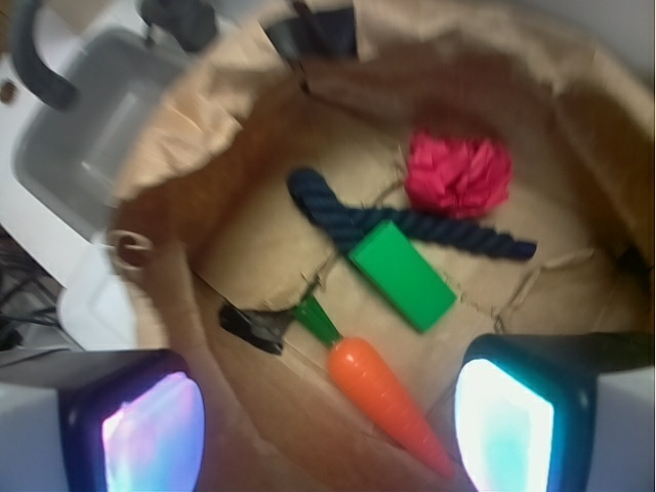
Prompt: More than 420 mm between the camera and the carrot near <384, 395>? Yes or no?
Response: no

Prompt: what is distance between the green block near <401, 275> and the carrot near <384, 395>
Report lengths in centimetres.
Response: Around 6.5 cm.

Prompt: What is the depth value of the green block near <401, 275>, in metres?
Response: Its depth is about 0.182 m.

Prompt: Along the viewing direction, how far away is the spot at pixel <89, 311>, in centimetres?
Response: I'd estimate 24.9 cm.

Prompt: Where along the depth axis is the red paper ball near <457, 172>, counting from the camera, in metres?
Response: About 0.174 m from the camera.

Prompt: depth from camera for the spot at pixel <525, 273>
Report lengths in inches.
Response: It's roughly 7.7 in from the lens.

